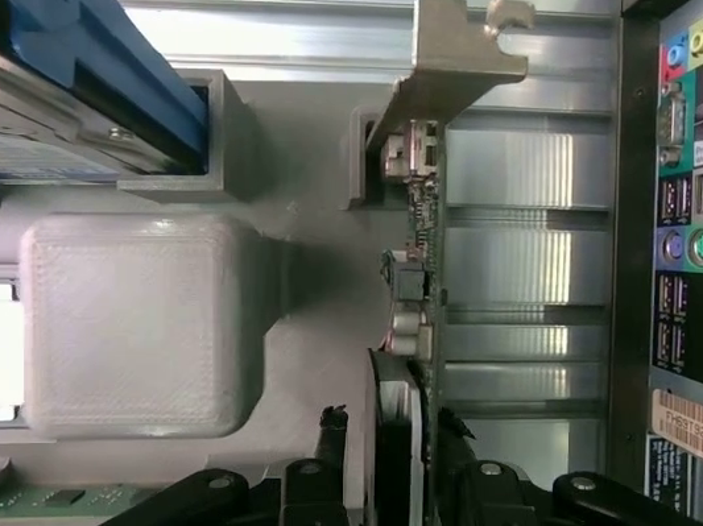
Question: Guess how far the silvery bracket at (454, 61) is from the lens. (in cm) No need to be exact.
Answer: 8 cm

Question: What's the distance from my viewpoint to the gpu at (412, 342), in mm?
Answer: 138 mm

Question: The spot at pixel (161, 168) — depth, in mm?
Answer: 159 mm

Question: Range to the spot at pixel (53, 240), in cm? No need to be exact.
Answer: 6 cm

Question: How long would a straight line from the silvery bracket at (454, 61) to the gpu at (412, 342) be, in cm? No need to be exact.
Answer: 8 cm

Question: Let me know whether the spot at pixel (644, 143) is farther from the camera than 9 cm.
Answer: yes

